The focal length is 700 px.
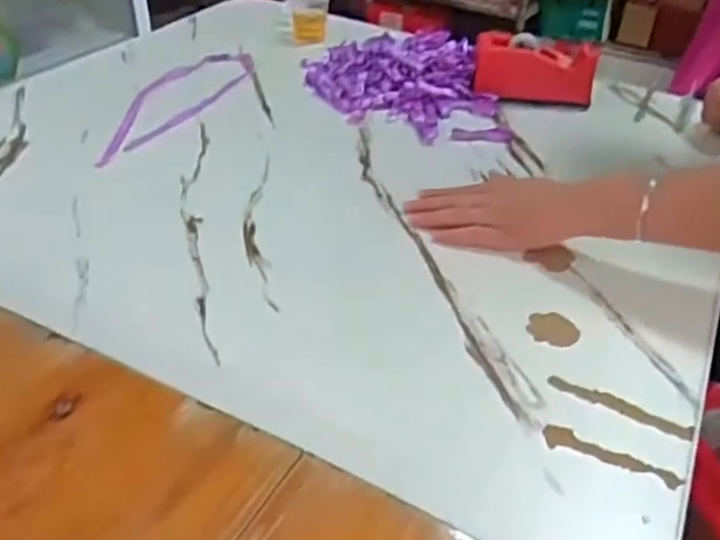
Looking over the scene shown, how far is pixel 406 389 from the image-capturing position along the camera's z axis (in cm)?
50.8

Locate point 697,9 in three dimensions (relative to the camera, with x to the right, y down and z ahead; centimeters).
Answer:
(121.8, -94.0, 250.3)

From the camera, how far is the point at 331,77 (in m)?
0.907

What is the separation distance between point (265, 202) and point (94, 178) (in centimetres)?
17.6

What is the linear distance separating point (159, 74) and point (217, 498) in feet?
2.223

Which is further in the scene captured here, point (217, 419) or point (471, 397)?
point (471, 397)

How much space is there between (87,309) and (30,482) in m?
0.194

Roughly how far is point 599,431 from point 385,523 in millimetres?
188

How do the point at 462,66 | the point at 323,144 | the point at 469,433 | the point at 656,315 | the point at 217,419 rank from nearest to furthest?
the point at 217,419 → the point at 469,433 → the point at 656,315 → the point at 323,144 → the point at 462,66

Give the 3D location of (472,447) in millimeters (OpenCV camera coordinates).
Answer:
(76, 119, 471)

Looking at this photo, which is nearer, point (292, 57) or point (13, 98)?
point (13, 98)

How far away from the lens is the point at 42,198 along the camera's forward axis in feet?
2.202

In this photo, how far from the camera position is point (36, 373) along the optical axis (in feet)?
1.439

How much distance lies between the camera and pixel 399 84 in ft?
2.882

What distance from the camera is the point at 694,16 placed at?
99.52 inches

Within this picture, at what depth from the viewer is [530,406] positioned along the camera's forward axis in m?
0.495

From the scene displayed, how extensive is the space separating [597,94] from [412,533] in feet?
2.498

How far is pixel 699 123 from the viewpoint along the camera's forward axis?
862 mm

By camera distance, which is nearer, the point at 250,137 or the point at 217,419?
the point at 217,419

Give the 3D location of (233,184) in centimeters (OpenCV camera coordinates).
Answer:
(-12.7, -8.6, 71.0)

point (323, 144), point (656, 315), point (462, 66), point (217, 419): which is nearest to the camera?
point (217, 419)

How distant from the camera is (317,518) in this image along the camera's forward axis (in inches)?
14.56

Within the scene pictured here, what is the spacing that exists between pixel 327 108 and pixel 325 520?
0.590m
